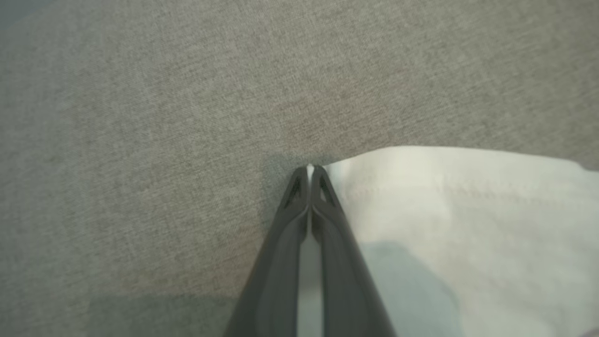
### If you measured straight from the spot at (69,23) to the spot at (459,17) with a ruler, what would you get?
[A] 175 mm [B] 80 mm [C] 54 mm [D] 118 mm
[A] 175 mm

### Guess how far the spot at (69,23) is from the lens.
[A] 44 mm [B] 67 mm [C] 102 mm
[C] 102 mm

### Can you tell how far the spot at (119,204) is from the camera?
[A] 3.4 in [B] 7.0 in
[A] 3.4 in

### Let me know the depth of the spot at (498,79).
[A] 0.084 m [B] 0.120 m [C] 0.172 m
[A] 0.084 m

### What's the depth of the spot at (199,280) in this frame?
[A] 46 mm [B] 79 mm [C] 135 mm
[B] 79 mm

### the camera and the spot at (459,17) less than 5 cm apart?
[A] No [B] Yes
[A] No

